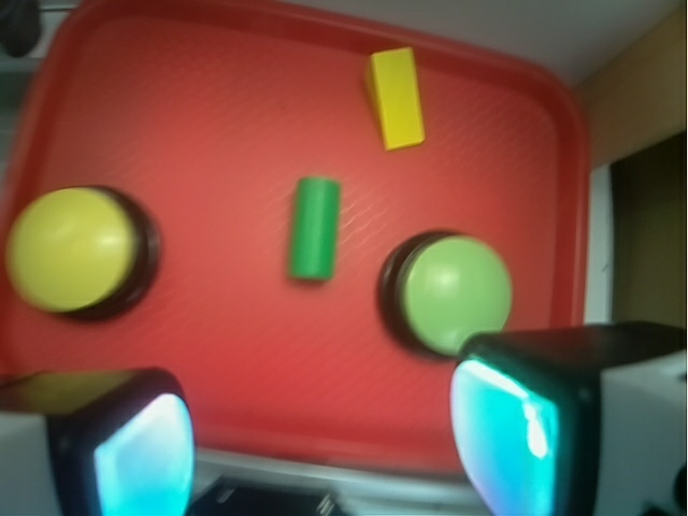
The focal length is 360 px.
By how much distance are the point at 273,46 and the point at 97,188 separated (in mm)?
160

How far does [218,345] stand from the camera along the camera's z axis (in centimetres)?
22.6

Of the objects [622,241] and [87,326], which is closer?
[87,326]

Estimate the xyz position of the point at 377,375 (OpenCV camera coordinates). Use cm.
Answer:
(3.4, 7.5, 23.6)

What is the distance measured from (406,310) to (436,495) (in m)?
0.131

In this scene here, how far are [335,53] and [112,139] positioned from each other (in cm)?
17.2

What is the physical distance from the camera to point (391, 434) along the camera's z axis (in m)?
0.232

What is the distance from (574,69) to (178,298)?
34.2 centimetres

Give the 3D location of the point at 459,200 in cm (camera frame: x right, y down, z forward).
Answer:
(9.7, -4.6, 25.8)

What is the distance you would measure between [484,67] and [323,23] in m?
0.128

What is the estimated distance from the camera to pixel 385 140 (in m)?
0.252

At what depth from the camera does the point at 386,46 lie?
0.849 ft

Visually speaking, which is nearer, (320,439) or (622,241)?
(320,439)

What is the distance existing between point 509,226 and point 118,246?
26.4 centimetres

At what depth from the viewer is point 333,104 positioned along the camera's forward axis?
0.838 feet

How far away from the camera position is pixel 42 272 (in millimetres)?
190

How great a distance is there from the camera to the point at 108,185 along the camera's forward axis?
23.0 cm

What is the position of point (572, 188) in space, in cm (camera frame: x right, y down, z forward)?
(19.1, -5.8, 26.4)

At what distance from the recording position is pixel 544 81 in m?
0.268

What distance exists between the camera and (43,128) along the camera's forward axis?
0.226 m
